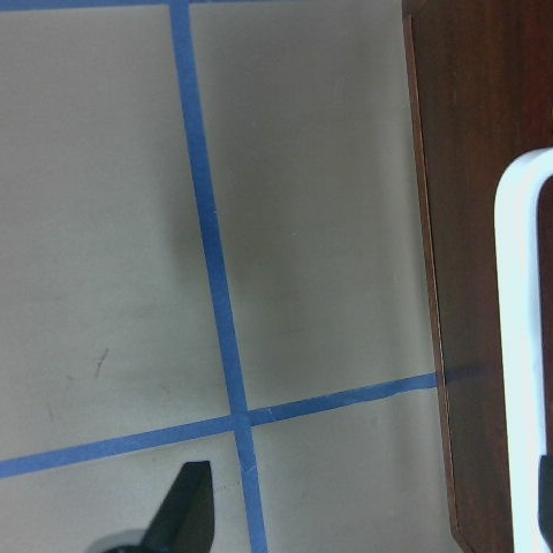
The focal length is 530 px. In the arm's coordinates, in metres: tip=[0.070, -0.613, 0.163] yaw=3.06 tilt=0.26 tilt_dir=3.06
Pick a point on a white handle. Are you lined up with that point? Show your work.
White handle: at (523, 179)
Where the gripper would land: (283, 345)
Gap right in the picture ≈ 0.050 m
Gap up in the picture ≈ 0.086 m
Picture right, in the arm's axes = (cos(yaw), sin(yaw)) = (cos(3.06), sin(3.06)) = (-0.997, 0.082)
Picture up, in the arm's axes = (-sin(yaw), cos(yaw)) = (-0.082, -0.997)
Move = gap right · picture right + gap up · picture up = 0.050 · (-0.997, 0.082) + 0.086 · (-0.082, -0.997) = (-0.057, -0.082) m
New position = tip + move = (0.070, -0.613) + (-0.057, -0.082) = (0.013, -0.695) m
Distance to move = √((-0.057)² + (-0.082)²) = 0.100 m
Lined up (within 0.02 m)? 0.100 ≥ 0.02, so no
